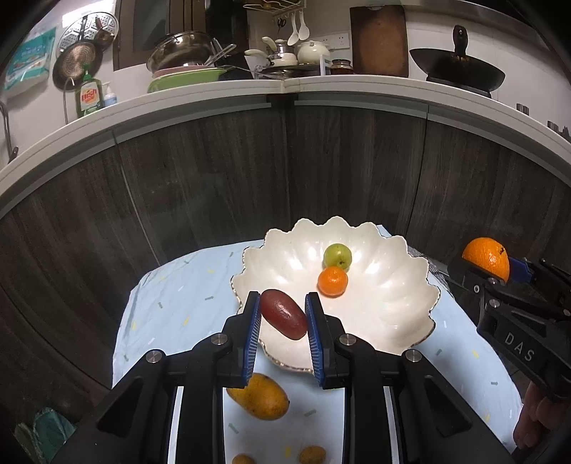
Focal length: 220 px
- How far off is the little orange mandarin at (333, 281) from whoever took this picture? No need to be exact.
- 0.31 meters
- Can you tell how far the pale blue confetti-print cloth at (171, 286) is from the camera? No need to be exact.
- 0.36 meters
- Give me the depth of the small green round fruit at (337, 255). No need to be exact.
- 0.34 meters
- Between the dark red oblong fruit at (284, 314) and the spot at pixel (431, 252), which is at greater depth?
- the spot at pixel (431, 252)
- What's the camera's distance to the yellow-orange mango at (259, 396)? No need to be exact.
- 0.19 meters
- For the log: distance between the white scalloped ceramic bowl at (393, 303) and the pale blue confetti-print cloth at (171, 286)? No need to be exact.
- 0.37 meters
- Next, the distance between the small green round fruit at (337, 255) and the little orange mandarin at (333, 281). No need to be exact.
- 0.05 meters
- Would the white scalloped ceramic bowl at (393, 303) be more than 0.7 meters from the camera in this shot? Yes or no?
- no
